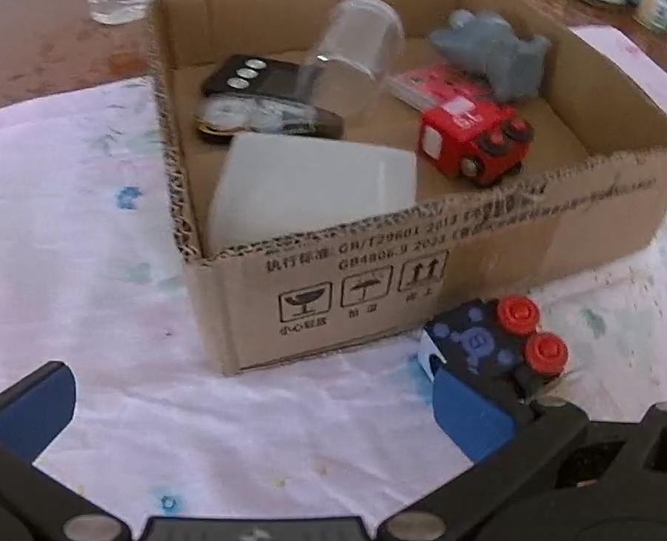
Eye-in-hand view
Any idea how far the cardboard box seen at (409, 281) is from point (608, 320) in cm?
Roughly 11.9 centimeters in a straight line.
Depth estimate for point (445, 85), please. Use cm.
It's roughly 32.7 centimeters from the lens.
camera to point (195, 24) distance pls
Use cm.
That's 33.9 centimeters.
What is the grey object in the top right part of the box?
It looks like a grey toy animal lying in the box.
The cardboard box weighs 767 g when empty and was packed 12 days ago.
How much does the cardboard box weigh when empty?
The cardboard box weighs 767 g when empty.
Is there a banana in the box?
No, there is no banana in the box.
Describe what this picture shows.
A gripper with blue-padded fingers is over a stained white cloth, facing an open cardboard box of assorted items, with a small dark toy with red wheels lying outside it.
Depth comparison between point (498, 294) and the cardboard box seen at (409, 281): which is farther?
Point (498, 294) is further away.
